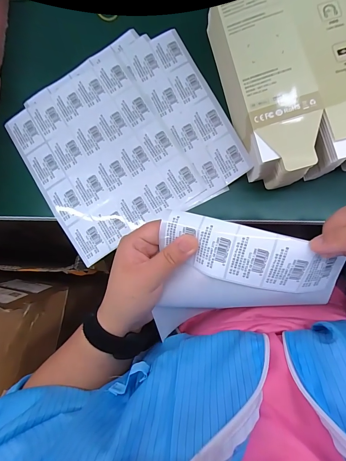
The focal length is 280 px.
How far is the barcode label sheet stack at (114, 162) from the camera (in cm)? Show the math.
Endpoints: (39, 190), (211, 91)
Real size ≈ 23.5 cm
Size in the image = √((211 - 39)² + (190 - 91)²) = 198 px
Depth = focal length × real size / size in the image = 280 × 23.5 / 198 = 33.2 cm
